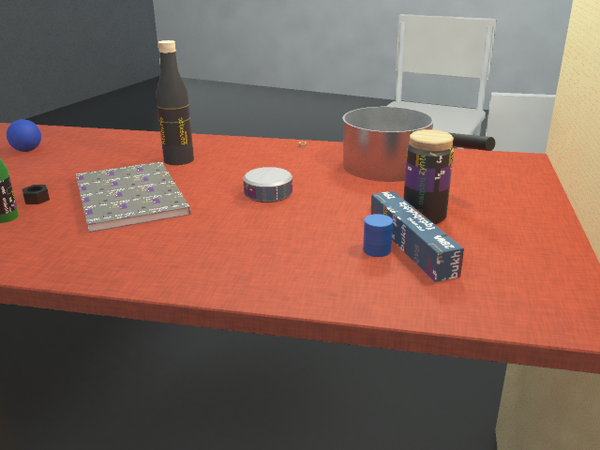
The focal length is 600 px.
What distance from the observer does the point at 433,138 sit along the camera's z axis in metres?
0.88

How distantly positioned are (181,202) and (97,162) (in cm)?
31.0

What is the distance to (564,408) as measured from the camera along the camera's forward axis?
929 mm

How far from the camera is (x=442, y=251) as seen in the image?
0.76 m

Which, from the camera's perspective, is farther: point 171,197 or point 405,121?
point 405,121

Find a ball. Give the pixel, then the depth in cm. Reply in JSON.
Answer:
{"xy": [23, 135], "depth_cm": 121.8}

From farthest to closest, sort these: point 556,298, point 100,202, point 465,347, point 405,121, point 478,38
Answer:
point 478,38 > point 405,121 > point 100,202 > point 556,298 > point 465,347

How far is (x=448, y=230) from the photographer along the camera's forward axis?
912mm

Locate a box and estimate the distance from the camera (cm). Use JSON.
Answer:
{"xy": [420, 237], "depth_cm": 79.6}

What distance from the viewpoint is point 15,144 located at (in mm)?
1224

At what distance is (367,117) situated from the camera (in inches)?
47.19

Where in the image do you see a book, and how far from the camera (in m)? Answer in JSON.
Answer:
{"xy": [129, 196], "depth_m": 1.006}

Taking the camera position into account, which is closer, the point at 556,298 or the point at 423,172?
the point at 556,298

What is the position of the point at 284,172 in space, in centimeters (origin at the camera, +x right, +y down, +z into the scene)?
(-2.7, -9.3, 104.2)

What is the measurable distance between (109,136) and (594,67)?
987 mm

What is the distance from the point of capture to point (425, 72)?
2702 millimetres

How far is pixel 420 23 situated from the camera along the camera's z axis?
2.62m

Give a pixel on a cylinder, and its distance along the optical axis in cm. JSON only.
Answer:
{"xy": [378, 235], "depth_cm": 82.3}

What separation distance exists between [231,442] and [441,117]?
164.8 centimetres

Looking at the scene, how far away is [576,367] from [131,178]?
78.0 centimetres

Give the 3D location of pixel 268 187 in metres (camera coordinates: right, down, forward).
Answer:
(-0.052, -0.062, 0.995)
